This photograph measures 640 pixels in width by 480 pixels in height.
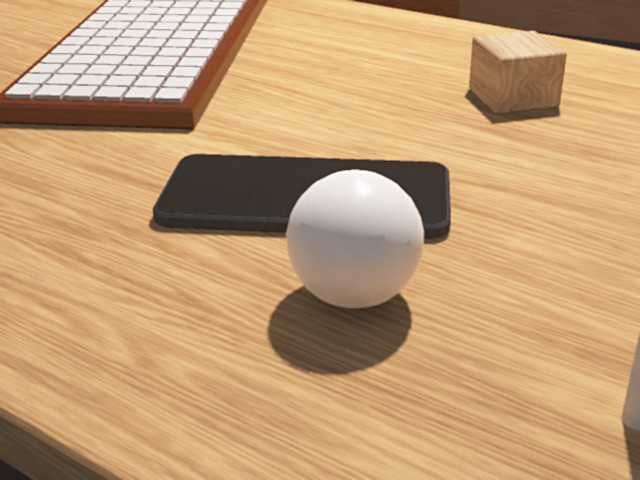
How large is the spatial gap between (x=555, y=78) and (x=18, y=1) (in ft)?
1.612

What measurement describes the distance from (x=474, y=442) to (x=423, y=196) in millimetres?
163

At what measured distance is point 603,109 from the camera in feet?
1.793

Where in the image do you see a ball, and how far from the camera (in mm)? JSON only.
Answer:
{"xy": [355, 239], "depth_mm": 332}

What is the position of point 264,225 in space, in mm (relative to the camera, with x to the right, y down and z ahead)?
(-27, -7, 420)

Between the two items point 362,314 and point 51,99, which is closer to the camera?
point 362,314

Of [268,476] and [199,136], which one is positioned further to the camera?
[199,136]

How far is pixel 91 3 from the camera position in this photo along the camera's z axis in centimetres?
76.8

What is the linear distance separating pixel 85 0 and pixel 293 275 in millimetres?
491

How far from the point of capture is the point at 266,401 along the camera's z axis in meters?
0.319

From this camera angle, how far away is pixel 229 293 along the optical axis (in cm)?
37.9

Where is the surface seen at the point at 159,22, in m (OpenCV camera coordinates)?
(-0.122, -0.165, 0.660)

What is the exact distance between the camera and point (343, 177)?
0.348m

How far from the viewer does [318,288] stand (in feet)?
1.137

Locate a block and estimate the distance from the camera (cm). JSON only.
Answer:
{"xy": [517, 71], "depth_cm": 53.0}

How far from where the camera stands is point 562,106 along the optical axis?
0.552 metres

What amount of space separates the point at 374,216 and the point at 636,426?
0.120 meters

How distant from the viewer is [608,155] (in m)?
0.490
